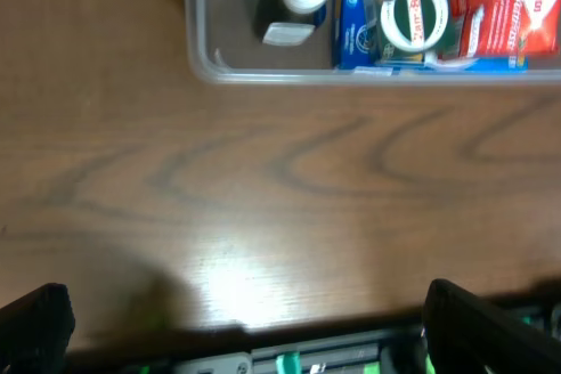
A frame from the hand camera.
How much left-right adjustment before the fingers are lined up with the red medicine packet? Answer: My estimate is 20.5 centimeters right.
In the gripper's own coordinates, how far up or down is the red medicine packet from its approach axis? Answer: 6.4 centimeters up in the tool frame.
What's the along-axis gap between the gripper tips and the red medicine packet? Answer: 23.7 centimeters.
